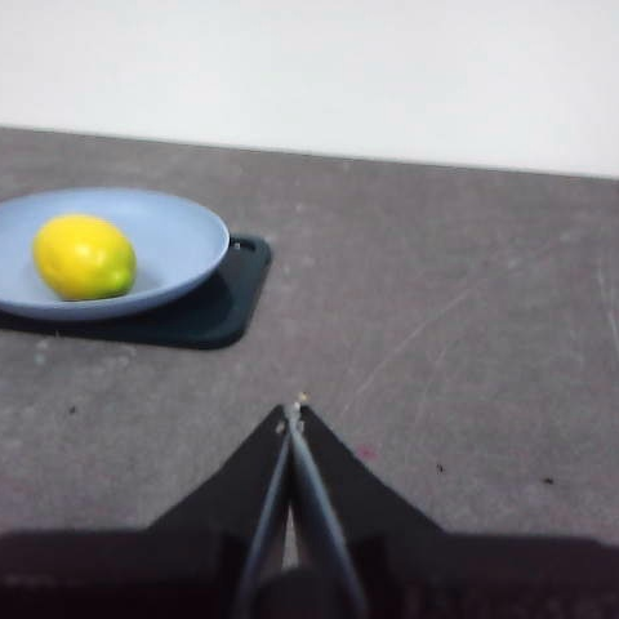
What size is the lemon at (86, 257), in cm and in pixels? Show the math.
True size ~ 6.2 cm
Endpoints: (34, 257), (134, 257)
Size in the image = 134 - 34 = 100 px
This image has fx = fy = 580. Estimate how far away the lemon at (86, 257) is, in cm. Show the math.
Depth = focal length * true size / size in the image = 580 * 6.2 / 100 = 36.0 cm
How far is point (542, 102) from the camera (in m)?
0.698
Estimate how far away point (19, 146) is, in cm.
71.5
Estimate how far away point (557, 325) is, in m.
0.419
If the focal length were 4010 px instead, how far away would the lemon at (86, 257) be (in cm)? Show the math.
Depth = focal length * true size / size in the image = 4010 * 6.2 / 100 = 248.6 cm
